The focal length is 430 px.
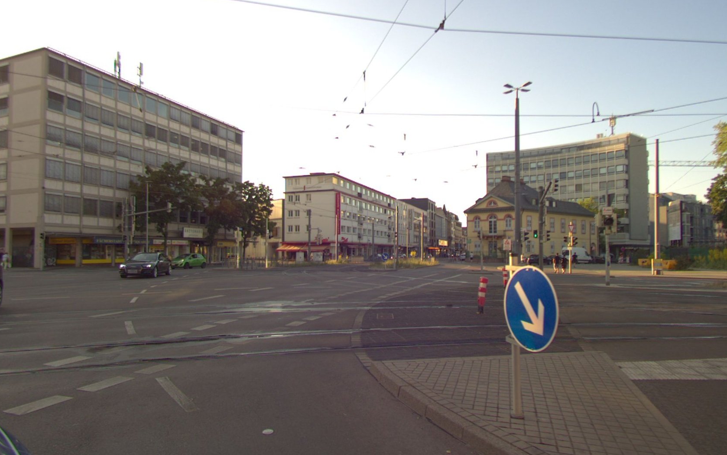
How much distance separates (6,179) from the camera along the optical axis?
40628 mm

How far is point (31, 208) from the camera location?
39095 mm

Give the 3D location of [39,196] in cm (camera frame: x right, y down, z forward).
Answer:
(-2935, -269, 3873)

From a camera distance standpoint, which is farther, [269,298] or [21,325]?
[269,298]

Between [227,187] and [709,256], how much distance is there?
63215 mm

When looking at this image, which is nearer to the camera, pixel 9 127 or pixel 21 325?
pixel 21 325

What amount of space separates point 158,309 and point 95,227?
3975cm

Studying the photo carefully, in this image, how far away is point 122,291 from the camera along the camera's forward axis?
1576 centimetres

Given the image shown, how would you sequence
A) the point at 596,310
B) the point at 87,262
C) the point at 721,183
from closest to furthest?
1. the point at 596,310
2. the point at 87,262
3. the point at 721,183

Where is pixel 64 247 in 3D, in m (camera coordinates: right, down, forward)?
(-30.57, 2.01, 43.67)

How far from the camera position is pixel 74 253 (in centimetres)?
4172

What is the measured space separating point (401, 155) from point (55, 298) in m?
12.7

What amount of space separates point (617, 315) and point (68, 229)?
1814 inches

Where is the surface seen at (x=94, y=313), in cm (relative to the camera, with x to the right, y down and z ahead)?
(-622, 193, 985)

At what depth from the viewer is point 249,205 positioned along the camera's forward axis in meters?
56.6

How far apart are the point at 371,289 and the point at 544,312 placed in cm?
786

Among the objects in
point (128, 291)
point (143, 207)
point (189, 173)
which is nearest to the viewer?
point (128, 291)

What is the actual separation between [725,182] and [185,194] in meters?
75.7

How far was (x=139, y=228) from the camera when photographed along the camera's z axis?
4837cm

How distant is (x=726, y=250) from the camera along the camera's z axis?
159ft

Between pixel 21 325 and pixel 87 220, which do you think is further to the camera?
pixel 87 220

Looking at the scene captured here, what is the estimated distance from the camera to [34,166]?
39275 mm

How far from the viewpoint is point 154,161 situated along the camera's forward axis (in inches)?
1993
